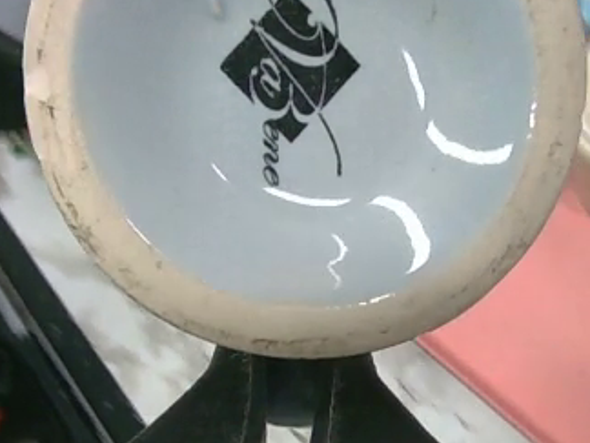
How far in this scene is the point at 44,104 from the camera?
9.0 centimetres

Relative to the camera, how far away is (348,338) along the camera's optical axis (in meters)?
0.090

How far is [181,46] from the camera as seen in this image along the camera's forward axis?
0.094m

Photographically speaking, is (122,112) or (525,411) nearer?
(122,112)

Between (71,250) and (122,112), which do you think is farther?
(71,250)

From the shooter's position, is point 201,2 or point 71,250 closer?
point 201,2

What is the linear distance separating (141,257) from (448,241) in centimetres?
3.9

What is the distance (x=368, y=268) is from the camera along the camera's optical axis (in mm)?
92

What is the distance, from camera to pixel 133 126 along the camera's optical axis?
93mm

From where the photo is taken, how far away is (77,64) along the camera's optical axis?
0.089m

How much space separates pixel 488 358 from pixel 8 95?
0.963 ft

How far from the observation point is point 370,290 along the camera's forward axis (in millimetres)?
90

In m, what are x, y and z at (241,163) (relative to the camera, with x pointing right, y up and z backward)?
(-0.007, 0.008, -0.097)

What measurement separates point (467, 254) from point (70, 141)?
5.1 cm

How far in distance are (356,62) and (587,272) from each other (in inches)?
13.67

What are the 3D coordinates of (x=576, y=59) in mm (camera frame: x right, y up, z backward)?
(35, 20, -87)

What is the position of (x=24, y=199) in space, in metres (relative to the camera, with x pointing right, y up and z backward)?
(-0.240, 0.019, -0.648)

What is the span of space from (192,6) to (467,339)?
1.171 ft

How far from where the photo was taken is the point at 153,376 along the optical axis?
515 millimetres

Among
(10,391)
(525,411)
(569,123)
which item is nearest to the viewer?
(569,123)

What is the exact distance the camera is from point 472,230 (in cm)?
9.0

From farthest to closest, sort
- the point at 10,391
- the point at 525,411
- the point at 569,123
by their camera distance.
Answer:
1. the point at 10,391
2. the point at 525,411
3. the point at 569,123
